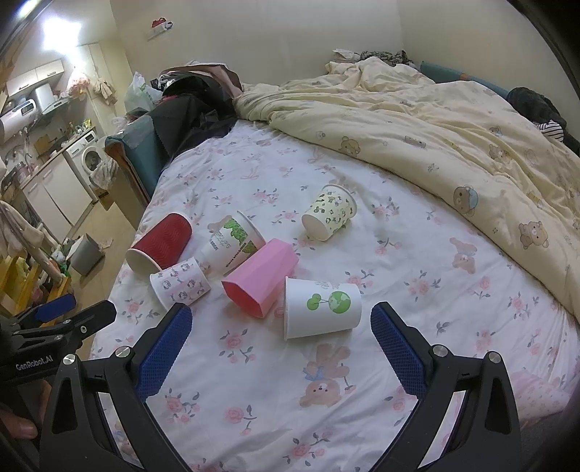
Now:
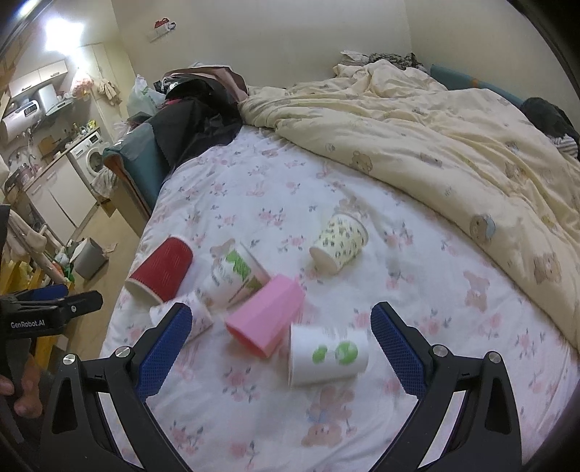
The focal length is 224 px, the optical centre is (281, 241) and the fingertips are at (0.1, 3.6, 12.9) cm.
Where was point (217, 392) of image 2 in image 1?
[214, 356]
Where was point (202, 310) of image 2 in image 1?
[200, 275]
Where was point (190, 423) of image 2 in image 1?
[185, 389]
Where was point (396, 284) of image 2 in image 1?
[384, 250]
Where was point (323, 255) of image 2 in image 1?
[314, 220]
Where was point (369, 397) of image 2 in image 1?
[364, 355]
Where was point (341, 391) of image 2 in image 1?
[336, 348]
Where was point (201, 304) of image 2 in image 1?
[200, 270]
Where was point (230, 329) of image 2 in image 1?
[227, 288]
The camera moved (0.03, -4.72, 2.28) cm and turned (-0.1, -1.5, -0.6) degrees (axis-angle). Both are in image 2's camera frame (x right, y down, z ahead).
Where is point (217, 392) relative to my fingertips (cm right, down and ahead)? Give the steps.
Same point in image 1: (214, 356)
Lens distortion: too large to triangulate
Depth ≈ 22.7 cm
Right of the camera ≈ -8.0 cm
Down from the camera ≈ 19.1 cm
From the fingertips = (right, down, depth) - fingertips = (-8.0, 19.1, 22.7) - (0.1, 3.6, 12.9) = (-8.1, 15.5, 9.8) cm
Between the fingers? no
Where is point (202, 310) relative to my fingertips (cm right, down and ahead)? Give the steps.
Same point in image 1: (200, 275)
Lens distortion: too large to triangulate
Depth ≈ 26.4 cm
Right of the camera ≈ -10.0 cm
Down from the camera ≈ 8.8 cm
From the fingertips = (right, down, depth) - fingertips = (-10.0, 8.8, 26.4) - (0.1, 3.6, 12.9) = (-10.1, 5.2, 13.5) cm
Between the fingers? no
